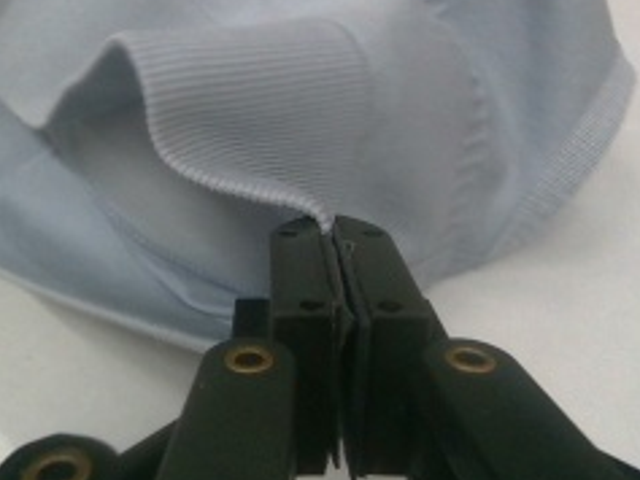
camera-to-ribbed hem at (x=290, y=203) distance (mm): 123
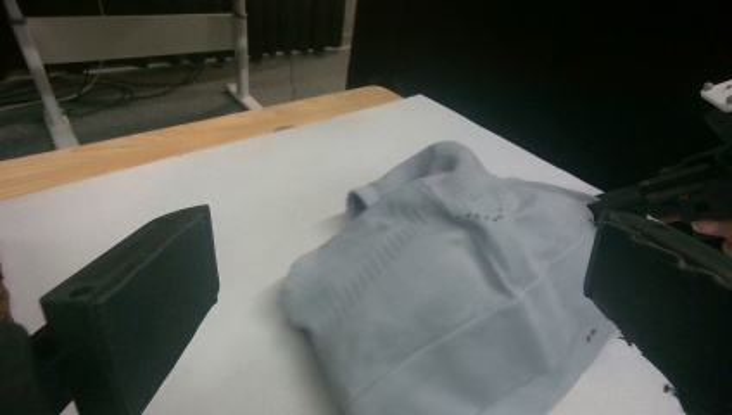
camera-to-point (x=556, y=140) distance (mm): 809
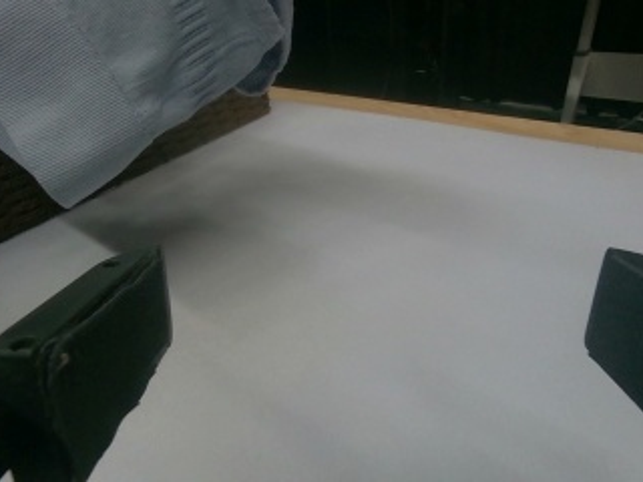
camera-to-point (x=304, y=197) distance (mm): 364
